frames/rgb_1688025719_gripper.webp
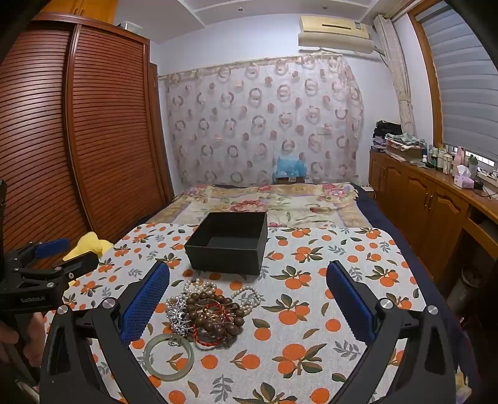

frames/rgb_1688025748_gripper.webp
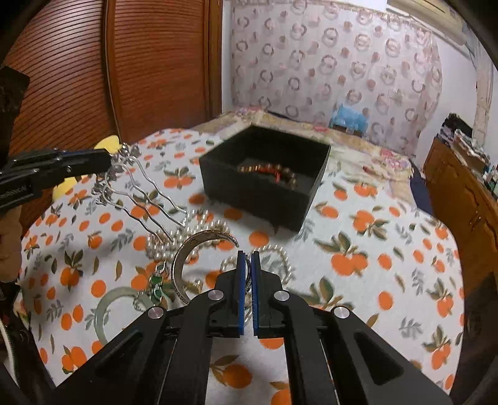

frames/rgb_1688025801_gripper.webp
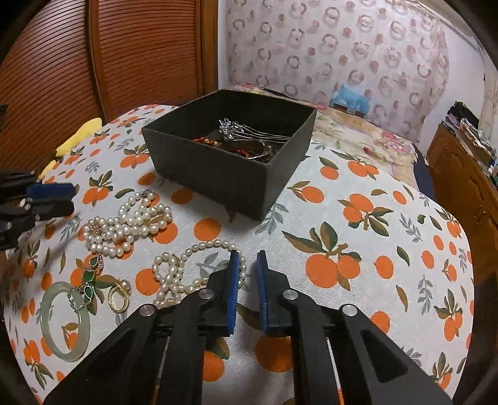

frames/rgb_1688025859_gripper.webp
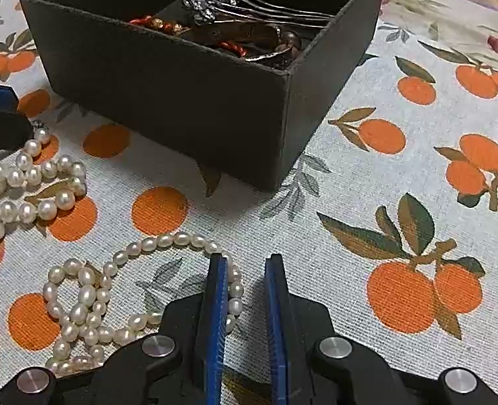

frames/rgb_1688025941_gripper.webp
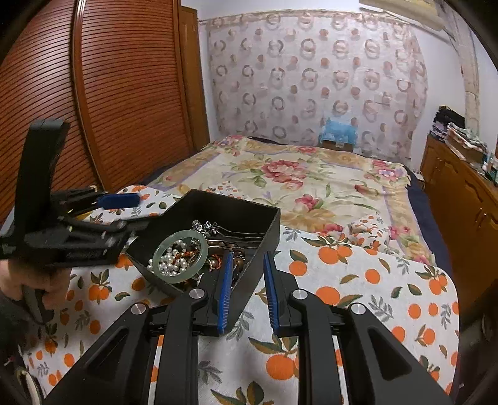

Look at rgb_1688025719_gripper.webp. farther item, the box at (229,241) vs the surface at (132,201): surface at (132,201)
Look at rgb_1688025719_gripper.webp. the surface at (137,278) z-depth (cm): 31.9
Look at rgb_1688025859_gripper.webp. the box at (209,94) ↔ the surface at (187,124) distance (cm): 2.2
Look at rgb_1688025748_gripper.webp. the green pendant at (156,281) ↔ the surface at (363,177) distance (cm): 95.1
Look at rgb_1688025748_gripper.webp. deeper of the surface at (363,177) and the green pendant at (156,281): surface at (363,177)
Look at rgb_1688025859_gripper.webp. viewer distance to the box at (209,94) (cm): 12.6
